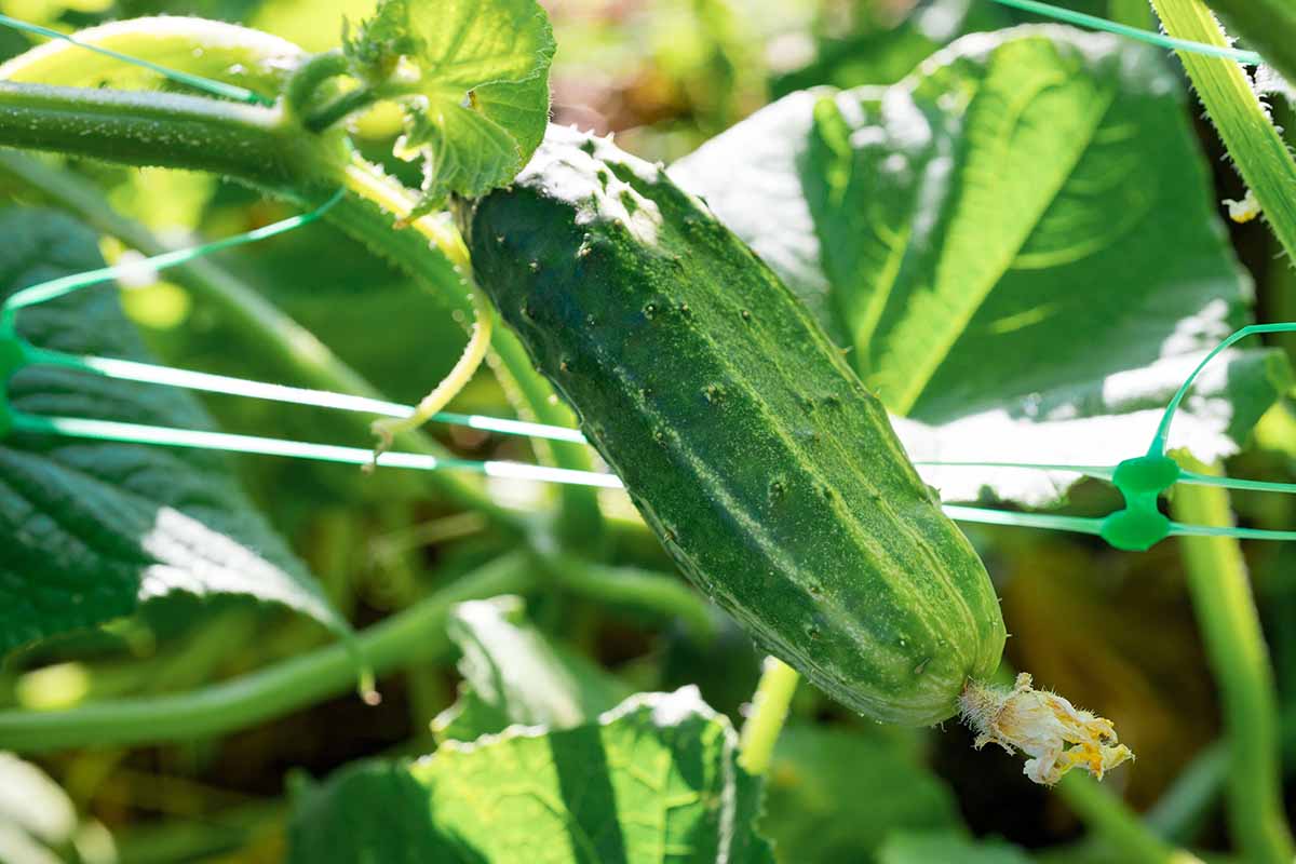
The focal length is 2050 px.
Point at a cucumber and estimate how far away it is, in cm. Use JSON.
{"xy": [734, 429], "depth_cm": 32.8}
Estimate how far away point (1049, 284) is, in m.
0.46
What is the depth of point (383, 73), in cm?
34.0
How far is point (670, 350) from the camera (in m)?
0.33
